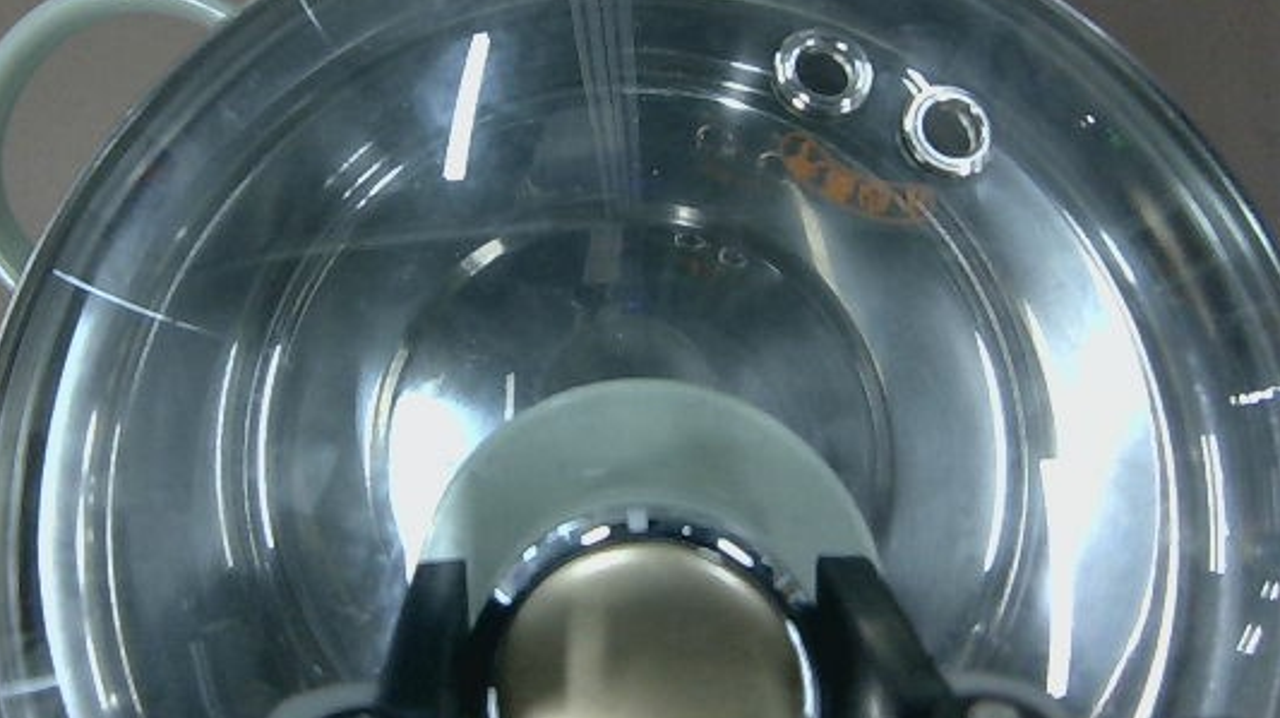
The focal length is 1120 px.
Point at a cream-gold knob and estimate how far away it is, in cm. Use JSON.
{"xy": [640, 685], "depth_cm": 13.3}
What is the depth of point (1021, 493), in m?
0.227
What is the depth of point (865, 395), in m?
0.252
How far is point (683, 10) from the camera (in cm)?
21.0
